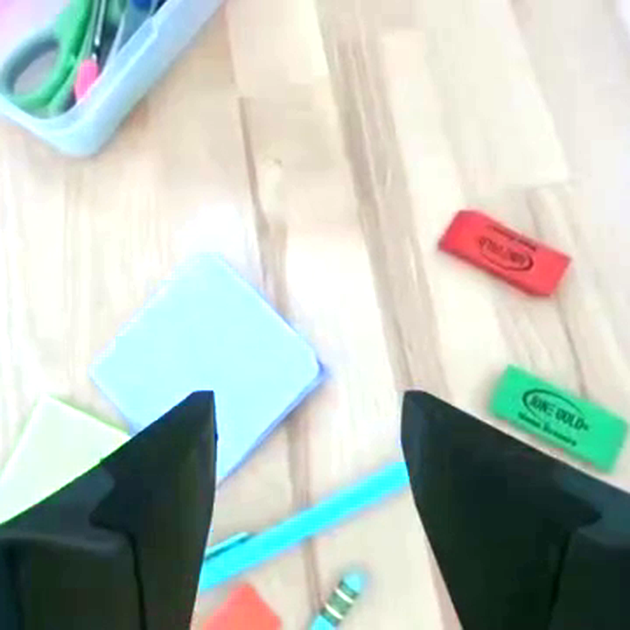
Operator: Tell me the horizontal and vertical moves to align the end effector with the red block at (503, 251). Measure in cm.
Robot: 9.0 centimeters right and 0.3 centimeters up
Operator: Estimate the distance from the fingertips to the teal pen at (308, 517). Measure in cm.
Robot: approx. 12.0 centimeters
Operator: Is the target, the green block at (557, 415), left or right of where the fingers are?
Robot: right
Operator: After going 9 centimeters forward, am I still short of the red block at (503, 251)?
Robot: yes
